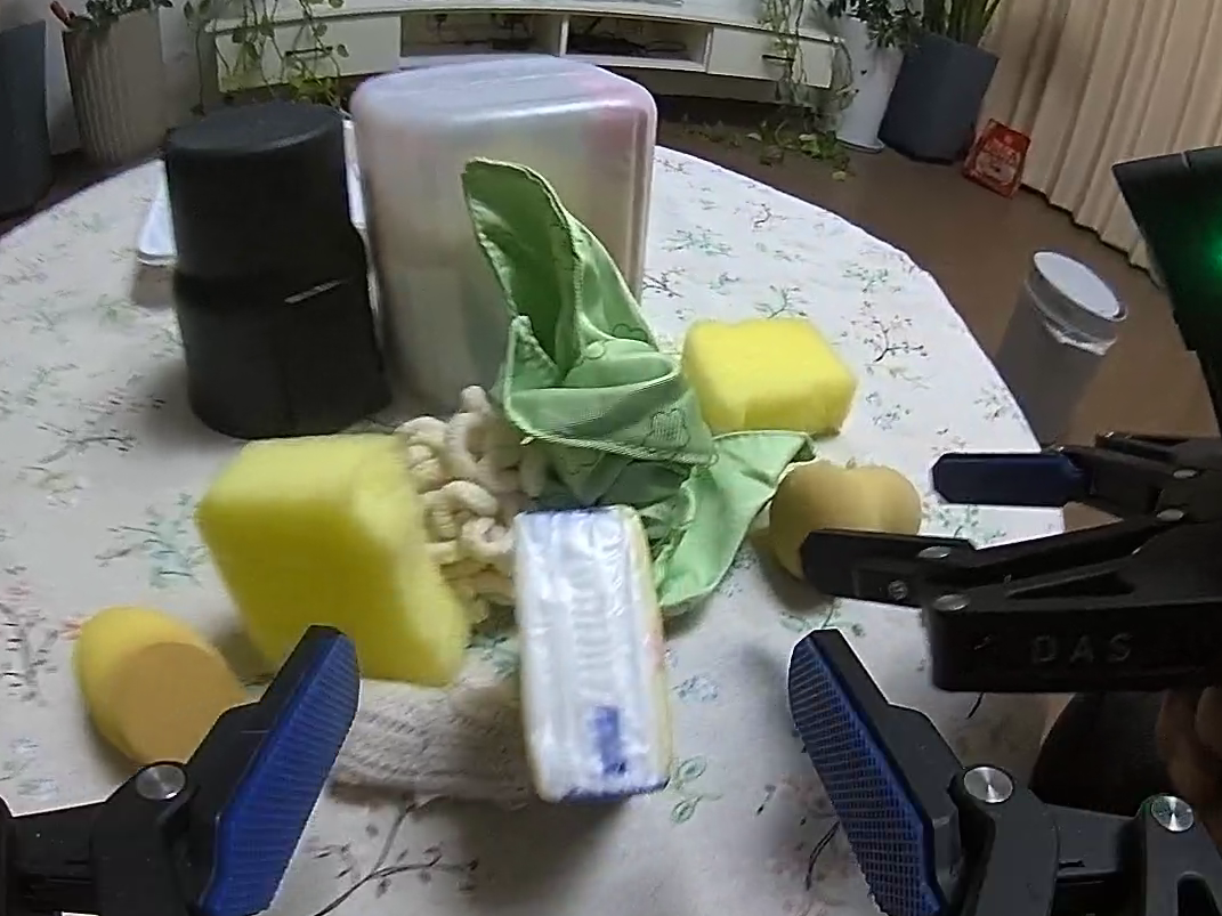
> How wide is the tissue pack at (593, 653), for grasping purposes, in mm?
Looks like 25 mm.
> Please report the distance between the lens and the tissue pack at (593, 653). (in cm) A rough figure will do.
The depth is 12 cm.
